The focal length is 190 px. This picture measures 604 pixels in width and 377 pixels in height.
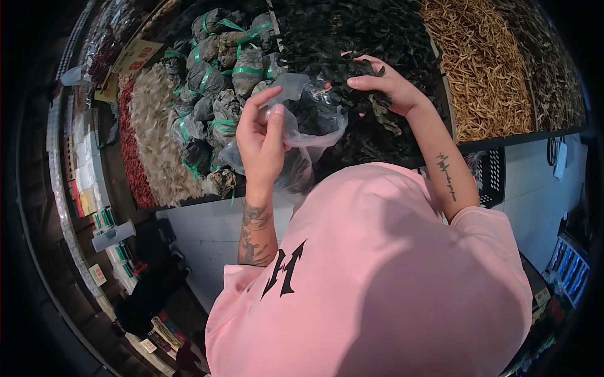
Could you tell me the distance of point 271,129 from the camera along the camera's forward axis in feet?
0.76

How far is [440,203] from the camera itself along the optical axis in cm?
30.0

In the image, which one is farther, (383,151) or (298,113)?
(383,151)

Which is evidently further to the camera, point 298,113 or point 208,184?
point 208,184

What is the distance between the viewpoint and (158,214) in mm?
2405

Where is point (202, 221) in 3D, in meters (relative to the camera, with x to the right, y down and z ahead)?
(-1.153, 0.388, 1.996)

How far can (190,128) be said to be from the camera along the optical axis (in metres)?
0.51

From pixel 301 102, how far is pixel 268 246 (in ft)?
1.04

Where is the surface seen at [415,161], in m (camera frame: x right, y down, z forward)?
(0.294, -0.069, 0.435)

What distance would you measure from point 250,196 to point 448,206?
0.35 m

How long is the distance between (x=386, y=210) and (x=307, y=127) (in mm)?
254

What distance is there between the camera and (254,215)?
0.955ft

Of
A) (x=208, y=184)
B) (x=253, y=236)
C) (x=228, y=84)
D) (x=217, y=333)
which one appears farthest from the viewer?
(x=208, y=184)

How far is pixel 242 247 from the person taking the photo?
33.5 centimetres

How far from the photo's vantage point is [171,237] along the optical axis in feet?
7.54

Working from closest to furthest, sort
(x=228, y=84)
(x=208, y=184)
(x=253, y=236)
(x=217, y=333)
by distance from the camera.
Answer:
1. (x=217, y=333)
2. (x=253, y=236)
3. (x=228, y=84)
4. (x=208, y=184)

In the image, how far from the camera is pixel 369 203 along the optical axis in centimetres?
27.1

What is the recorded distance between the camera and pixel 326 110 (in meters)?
0.40

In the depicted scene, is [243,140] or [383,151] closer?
[243,140]

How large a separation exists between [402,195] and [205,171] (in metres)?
0.56

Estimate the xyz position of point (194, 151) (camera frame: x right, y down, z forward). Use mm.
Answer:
(-309, -104, 483)

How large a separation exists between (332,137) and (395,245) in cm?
19.0

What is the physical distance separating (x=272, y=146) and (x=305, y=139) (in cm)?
5.6
